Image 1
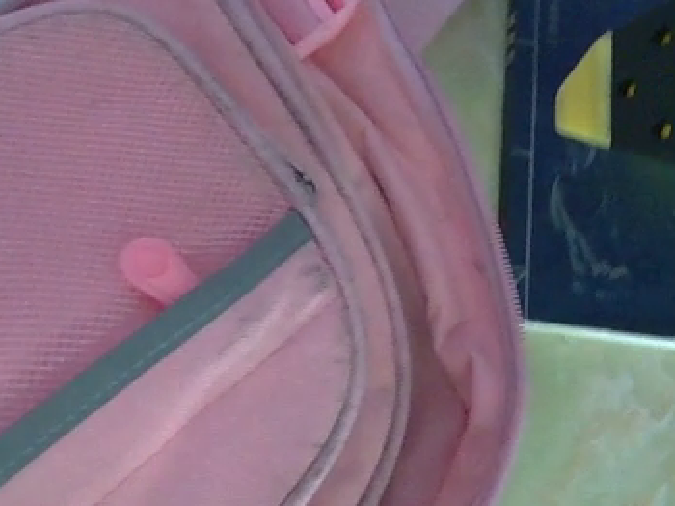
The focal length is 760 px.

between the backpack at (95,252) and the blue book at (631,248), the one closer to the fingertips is the backpack.
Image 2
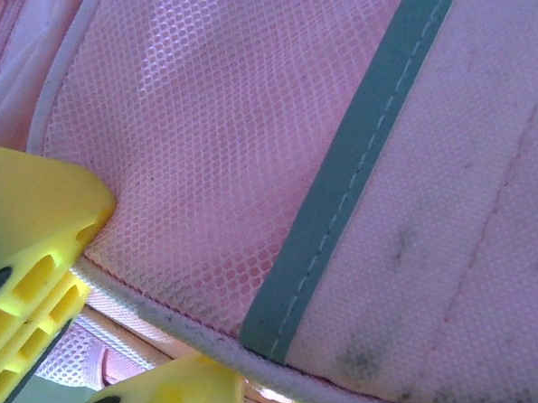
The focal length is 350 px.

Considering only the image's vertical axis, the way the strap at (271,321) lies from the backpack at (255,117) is down.
